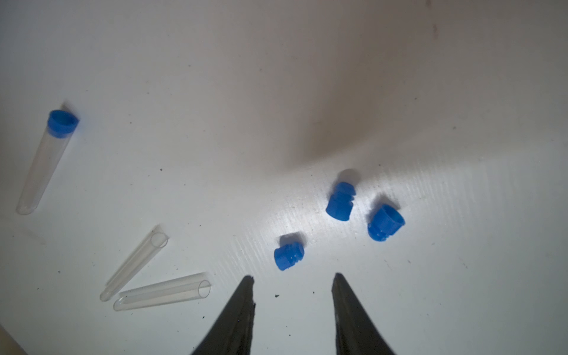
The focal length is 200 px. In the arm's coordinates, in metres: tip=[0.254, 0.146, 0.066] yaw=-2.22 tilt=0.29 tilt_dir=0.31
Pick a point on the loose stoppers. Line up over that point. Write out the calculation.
Loose stoppers: at (340, 201)
Where the gripper would land: (309, 219)
Error right in the image ~ 0.022 m
Error up in the image ~ 0.023 m
Image right, in the arm's axes = (cos(yaw), sin(yaw)) = (cos(-2.22), sin(-2.22)) = (-0.605, -0.797)
Image up, in the arm's axes = (-sin(yaw), cos(yaw)) = (0.797, -0.605)
Move = error right * image right + error up * image up = 0.022 * (-0.605, -0.797) + 0.023 * (0.797, -0.605) = (0.005, -0.031) m
New position = tip + move = (0.254, 0.146) + (0.005, -0.031) = (0.259, 0.115) m
Distance to move = sqrt(0.005**2 + (-0.031)**2) = 0.031 m
Already lined up (within 0.02 m)? 0.031 >= 0.02, so no
